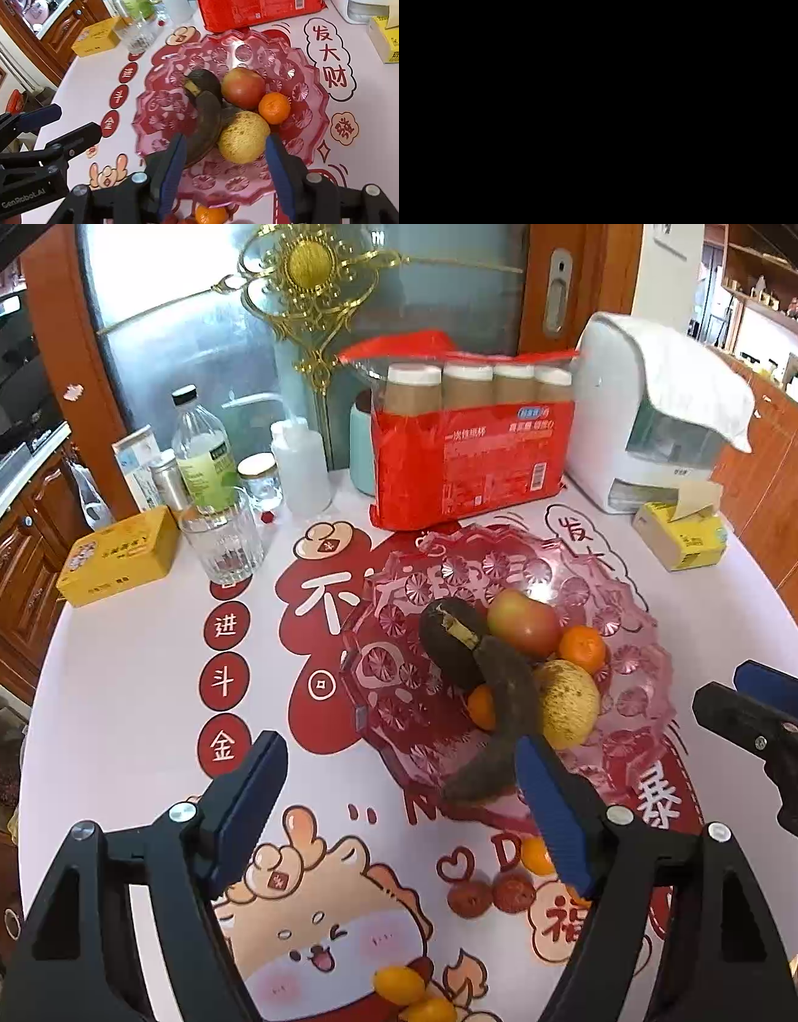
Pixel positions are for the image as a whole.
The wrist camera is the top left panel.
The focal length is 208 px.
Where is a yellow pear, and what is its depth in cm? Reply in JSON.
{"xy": [244, 137], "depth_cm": 24.2}
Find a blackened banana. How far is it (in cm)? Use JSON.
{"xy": [206, 118], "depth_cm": 26.0}
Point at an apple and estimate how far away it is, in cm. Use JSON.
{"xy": [243, 87], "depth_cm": 29.5}
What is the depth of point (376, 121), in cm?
27.0
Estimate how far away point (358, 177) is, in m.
0.231
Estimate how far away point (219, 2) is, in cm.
39.7
